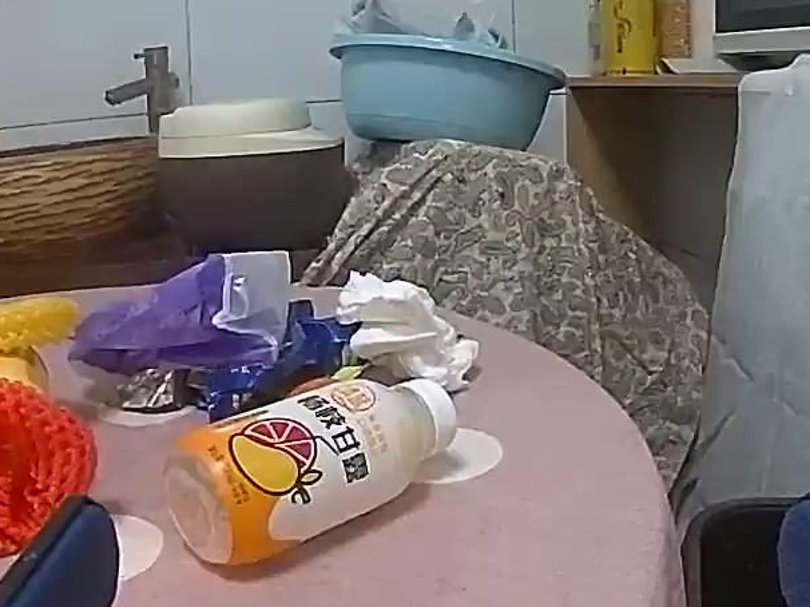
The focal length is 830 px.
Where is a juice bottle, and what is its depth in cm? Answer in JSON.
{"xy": [255, 484], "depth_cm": 30.4}
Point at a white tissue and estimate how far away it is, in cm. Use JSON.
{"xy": [396, 321], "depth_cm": 51.0}
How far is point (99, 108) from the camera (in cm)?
133.9
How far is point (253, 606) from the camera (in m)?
0.29
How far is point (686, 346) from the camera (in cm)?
114.1
